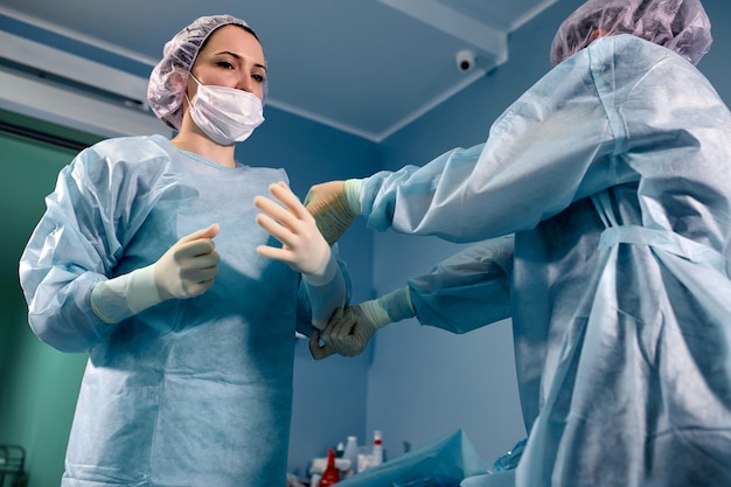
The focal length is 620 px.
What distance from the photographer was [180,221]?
1.13m

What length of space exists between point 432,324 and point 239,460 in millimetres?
491

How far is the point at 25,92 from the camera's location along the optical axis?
2.22 metres

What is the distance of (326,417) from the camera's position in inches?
103

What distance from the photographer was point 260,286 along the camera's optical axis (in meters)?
1.15

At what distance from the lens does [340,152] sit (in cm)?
301

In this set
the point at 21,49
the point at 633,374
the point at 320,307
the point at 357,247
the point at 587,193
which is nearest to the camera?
the point at 633,374

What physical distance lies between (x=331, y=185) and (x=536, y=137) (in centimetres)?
45

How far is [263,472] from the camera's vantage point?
1065 millimetres

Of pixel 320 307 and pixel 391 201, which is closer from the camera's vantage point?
pixel 391 201

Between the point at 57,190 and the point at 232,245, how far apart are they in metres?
0.32

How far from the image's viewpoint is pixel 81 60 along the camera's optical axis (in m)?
2.35

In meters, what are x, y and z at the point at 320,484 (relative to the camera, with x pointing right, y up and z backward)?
(-0.17, -0.91, -2.34)

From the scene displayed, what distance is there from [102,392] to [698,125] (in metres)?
1.00

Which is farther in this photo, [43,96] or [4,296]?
[4,296]

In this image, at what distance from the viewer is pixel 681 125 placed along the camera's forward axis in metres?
0.84

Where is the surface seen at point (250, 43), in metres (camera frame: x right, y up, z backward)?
(-0.25, 0.44, -1.37)

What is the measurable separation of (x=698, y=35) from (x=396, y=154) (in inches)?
76.9

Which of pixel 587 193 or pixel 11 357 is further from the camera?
pixel 11 357

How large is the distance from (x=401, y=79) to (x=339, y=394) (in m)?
1.39

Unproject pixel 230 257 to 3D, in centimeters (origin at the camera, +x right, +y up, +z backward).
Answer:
(-25, -3, -114)

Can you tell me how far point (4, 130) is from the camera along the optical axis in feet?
7.63

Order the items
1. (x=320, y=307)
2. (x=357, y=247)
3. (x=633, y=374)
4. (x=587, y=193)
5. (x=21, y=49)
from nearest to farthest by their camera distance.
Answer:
(x=633, y=374), (x=587, y=193), (x=320, y=307), (x=21, y=49), (x=357, y=247)
